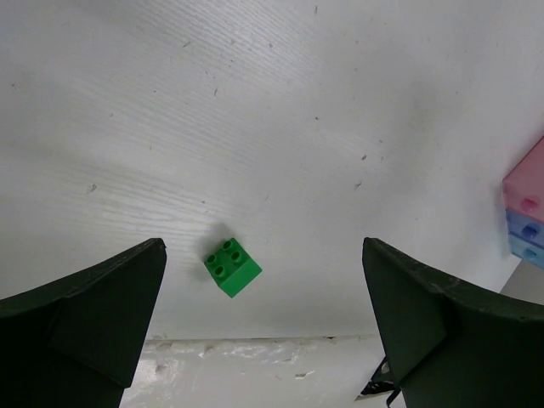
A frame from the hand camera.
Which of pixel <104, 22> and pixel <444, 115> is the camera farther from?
Pixel <444, 115> sits farther back.
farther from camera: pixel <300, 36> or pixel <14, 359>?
It's pixel <300, 36>.
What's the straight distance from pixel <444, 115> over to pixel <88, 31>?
approx 316 millimeters
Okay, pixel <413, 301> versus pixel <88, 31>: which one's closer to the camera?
Pixel <413, 301> is nearer the lens.
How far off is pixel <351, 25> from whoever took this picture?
Close to 237 millimeters.
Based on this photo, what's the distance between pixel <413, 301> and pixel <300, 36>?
Around 191 millimeters, point to point.
